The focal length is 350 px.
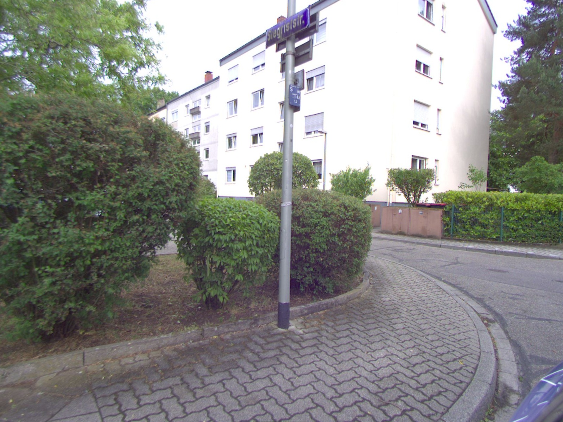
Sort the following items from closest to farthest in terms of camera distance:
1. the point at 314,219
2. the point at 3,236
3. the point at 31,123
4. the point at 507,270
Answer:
the point at 31,123
the point at 3,236
the point at 314,219
the point at 507,270

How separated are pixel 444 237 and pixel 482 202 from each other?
67.0 inches

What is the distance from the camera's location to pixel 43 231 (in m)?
2.73

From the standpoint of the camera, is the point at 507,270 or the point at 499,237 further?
the point at 499,237

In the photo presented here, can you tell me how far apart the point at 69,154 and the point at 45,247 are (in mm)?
617

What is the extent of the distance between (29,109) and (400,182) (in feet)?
44.3

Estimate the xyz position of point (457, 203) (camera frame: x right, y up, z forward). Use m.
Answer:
(6.38, 0.25, 12.83)

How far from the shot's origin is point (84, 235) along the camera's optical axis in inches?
96.0

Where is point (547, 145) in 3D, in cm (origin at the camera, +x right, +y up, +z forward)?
(1380, 329, 1852)

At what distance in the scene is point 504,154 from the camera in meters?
40.9

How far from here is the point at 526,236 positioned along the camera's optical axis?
1192 centimetres

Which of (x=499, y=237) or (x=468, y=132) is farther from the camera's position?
(x=468, y=132)

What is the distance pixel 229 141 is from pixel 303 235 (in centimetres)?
2723

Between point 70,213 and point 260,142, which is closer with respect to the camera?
point 70,213

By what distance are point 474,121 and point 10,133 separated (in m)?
25.2

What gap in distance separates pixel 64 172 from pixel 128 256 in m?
5.41

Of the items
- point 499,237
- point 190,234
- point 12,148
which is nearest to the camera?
point 12,148

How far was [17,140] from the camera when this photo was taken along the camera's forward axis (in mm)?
2186

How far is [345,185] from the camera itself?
653 inches

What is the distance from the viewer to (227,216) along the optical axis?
371 cm

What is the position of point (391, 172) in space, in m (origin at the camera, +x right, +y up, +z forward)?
(4.55, 1.54, 14.61)

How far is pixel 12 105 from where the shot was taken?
87.7 inches

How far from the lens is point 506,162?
3854cm
